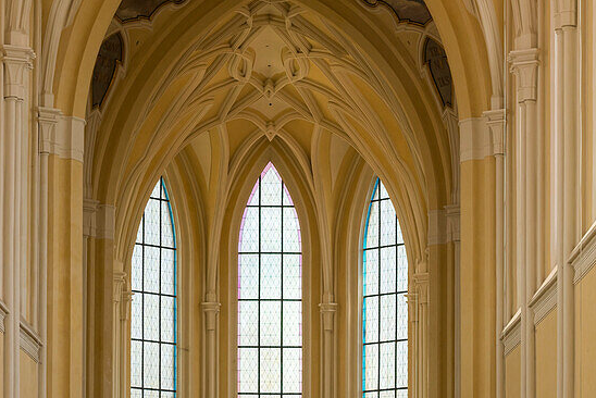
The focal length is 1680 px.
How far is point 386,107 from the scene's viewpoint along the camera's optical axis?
97.1 feet

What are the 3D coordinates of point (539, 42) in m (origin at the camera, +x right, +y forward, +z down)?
(2.55, 17.67, -1.65)

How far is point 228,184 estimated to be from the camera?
34849 mm

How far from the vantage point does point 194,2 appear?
1015 inches

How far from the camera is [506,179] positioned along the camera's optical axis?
19670 millimetres

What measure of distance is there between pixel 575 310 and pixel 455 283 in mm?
12038

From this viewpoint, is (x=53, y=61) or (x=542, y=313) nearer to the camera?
(x=542, y=313)

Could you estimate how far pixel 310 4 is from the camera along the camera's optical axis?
25916mm

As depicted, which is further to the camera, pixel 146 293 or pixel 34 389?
pixel 146 293

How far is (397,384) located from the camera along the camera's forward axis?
3389cm

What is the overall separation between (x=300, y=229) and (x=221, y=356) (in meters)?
3.11

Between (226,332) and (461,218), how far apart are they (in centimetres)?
1456

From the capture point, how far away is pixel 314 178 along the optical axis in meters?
34.7

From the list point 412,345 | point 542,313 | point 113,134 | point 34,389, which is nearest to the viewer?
point 542,313

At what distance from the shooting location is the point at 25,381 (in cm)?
1938

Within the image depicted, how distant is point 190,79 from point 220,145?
5.32 m

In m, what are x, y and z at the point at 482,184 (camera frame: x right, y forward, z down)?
(2.25, 20.51, -0.18)

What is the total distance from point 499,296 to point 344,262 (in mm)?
15174

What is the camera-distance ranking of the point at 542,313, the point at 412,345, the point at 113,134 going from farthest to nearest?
the point at 412,345
the point at 113,134
the point at 542,313

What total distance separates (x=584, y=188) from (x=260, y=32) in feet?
50.6

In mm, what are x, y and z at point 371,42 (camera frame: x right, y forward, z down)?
(1135, 26046, -2412)

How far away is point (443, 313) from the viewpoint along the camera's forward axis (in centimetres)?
2588

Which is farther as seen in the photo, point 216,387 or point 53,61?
point 216,387
